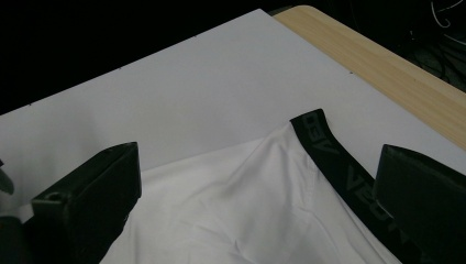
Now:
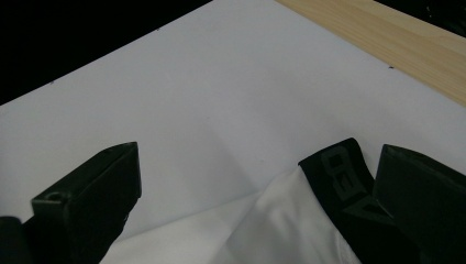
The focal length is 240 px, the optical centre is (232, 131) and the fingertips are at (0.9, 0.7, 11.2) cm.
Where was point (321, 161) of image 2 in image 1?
[302, 119]
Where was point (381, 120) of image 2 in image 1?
[340, 102]
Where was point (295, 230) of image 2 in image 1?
[285, 155]
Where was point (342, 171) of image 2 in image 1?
[313, 126]
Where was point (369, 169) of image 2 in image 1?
[329, 128]
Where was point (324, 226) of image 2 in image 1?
[302, 152]
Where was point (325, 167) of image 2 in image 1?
[304, 123]
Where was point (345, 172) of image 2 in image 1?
[315, 126]
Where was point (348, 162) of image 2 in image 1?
[317, 121]
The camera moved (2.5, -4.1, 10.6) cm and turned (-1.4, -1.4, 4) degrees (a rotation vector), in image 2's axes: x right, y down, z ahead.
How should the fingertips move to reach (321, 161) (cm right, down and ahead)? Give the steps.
In image 1: (302, 119)
Lens distortion: small
Without the rotation = (302, 119) rotated by (1.4, 1.4, -4) degrees = (307, 108)
Disparity in y = 108 - 161 = -53 px
Pixels from centre = 108 - 131 = -23 px
Depth = (focal length · move down - pixels from centre · move ahead) / disparity = (240 · (-4.1) - (-23) · 10.6) / (-53) = (-984 - (-243.8)) / (-53) = -740.2 / (-53) = 14.0 cm
Right of the camera = (x - centre x) · depth / focal length = (321 - 232) · 14.0 / 240 = 5.2 cm
Down from the camera = (y - centre y) · depth / focal length = (161 - 131) · 14.0 / 240 = 1.8 cm
Offset = (right, down, depth) - fingertips = (5.2, 1.8, 14.0) - (0.9, 0.7, 11.2) = (4.3, 1.1, 2.8) cm
Is that point where the fingertips would close? no
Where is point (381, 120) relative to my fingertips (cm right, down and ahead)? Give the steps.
In image 1: (340, 102)
Lens distortion: small
Without the rotation = (340, 102) rotated by (1.4, 1.4, -4) degrees = (345, 88)
Disparity in x = 345 - 381 = -36 px
Pixels from centre = 345 - 232 = 113 px
Depth = (focal length · move right - pixels from centre · move ahead) / disparity = (240 · 2.5 - 113 · 10.6) / (-36) = (600 - 1197.8) / (-36) = -597.8 / (-36) = 16.6 cm
Right of the camera = (x - centre x) · depth / focal length = (381 - 232) · 16.6 / 240 = 10.3 cm
Down from the camera = (y - centre y) · depth / focal length = (120 - 131) · 16.6 / 240 = -0.8 cm
Offset = (right, down, depth) - fingertips = (10.3, -0.8, 16.6) - (0.9, 0.7, 11.2) = (9.4, -1.5, 5.4) cm
Is that point where the fingertips would close? no
